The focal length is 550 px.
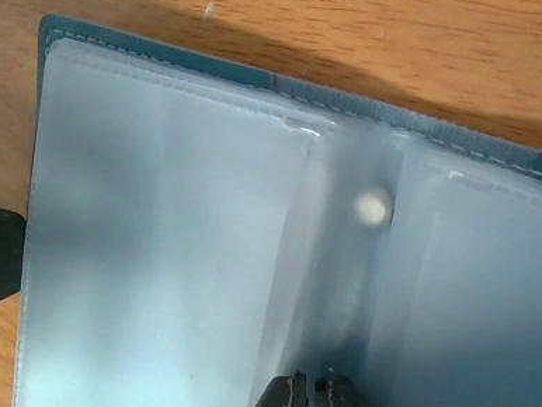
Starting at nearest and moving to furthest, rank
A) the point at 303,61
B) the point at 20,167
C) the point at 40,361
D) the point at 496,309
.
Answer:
the point at 496,309 → the point at 303,61 → the point at 40,361 → the point at 20,167

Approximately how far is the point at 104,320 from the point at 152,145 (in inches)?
1.41

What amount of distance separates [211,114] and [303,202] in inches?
0.82

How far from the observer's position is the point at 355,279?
81 mm

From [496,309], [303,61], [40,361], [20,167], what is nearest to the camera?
[496,309]

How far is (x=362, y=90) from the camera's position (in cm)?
8.6

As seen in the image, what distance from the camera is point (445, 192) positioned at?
0.072m

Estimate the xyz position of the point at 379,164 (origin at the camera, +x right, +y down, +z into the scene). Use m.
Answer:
(0.015, -0.005, 0.077)

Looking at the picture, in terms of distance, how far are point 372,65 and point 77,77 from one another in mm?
53

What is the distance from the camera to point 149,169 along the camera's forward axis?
0.096 metres

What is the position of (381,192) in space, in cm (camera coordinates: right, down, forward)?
(1.6, -0.1, 7.8)

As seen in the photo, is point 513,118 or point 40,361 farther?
point 40,361

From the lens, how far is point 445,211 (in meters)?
0.073

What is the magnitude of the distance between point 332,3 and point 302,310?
0.049 meters

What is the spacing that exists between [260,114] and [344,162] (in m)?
0.015

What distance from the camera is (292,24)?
0.092 metres

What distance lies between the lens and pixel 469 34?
75 millimetres

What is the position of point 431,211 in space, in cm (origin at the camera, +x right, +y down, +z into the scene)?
(2.2, 0.1, 7.4)

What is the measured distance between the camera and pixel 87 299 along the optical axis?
10.8 centimetres

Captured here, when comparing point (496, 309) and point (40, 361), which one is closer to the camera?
point (496, 309)

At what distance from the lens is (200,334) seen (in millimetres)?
94

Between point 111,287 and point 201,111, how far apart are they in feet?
0.126

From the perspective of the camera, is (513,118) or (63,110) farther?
(63,110)
